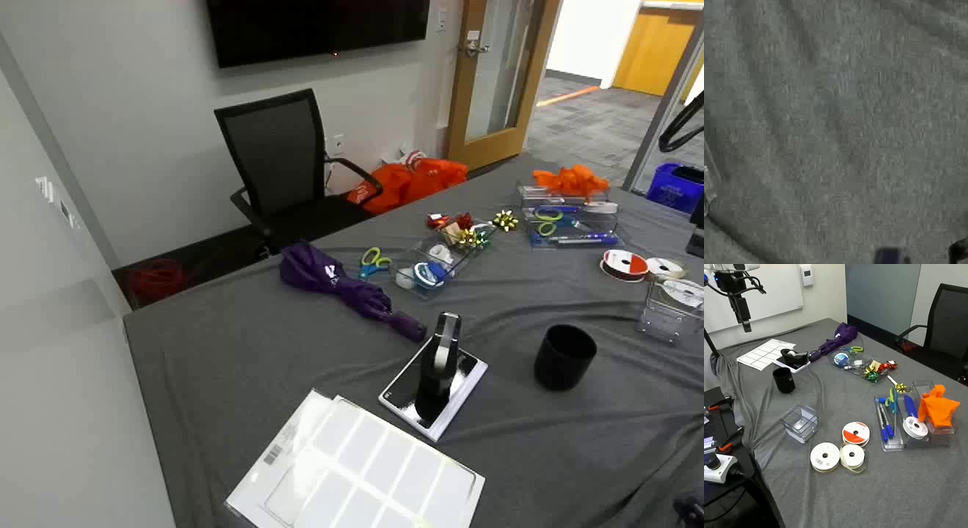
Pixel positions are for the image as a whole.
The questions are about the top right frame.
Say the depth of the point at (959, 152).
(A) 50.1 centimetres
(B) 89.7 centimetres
A
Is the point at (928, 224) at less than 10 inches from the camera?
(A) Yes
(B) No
B
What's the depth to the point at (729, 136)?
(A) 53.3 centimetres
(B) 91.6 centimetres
A
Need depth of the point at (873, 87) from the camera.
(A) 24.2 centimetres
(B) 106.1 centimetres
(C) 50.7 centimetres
C
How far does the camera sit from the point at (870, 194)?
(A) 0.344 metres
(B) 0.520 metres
B
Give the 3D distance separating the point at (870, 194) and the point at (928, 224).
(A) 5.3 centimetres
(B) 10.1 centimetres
A
